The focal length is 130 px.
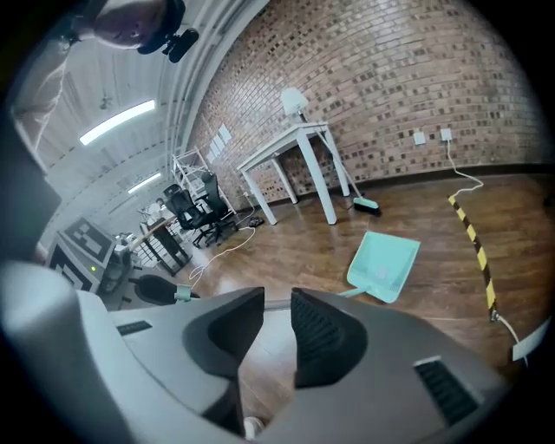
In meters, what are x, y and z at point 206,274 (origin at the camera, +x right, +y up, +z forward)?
(-0.720, -0.542, 1.187)

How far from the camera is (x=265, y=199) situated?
2.16 meters

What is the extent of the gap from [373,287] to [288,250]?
0.63 meters

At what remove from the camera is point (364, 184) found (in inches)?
44.10

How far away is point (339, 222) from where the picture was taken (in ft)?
3.07

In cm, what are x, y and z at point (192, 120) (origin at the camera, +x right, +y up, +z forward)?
(-175.4, 208.2, 200.4)

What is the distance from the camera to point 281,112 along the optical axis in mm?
1154

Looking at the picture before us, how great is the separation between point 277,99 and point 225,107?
90.4cm

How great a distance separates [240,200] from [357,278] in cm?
259.0

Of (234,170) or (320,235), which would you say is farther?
(234,170)

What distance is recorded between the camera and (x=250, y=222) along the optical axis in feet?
5.61

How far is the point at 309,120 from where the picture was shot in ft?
3.53

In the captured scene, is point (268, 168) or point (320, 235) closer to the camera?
point (320, 235)

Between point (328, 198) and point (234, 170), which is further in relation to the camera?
point (234, 170)

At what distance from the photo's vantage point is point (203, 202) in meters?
2.61

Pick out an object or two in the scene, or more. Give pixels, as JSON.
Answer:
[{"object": "pan", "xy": [383, 266]}]

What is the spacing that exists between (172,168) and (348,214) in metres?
5.52

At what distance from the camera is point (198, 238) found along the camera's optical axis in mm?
2342
